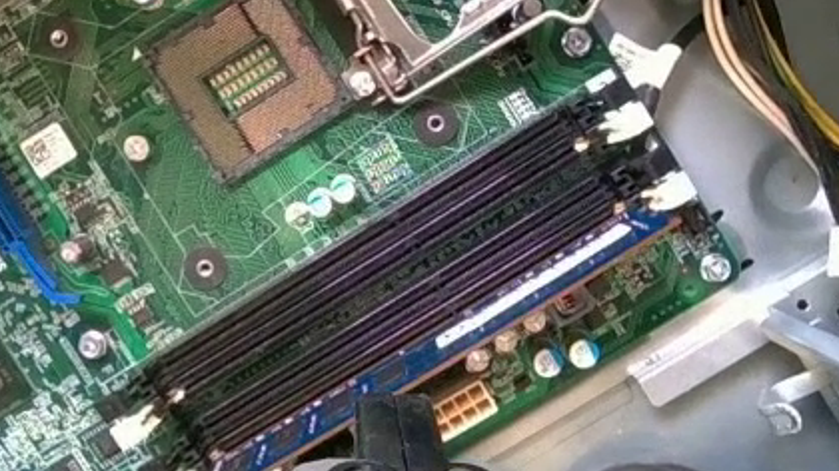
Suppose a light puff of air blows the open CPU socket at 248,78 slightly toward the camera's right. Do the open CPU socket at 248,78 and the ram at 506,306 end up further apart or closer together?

closer together

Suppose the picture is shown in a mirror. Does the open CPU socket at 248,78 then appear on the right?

yes

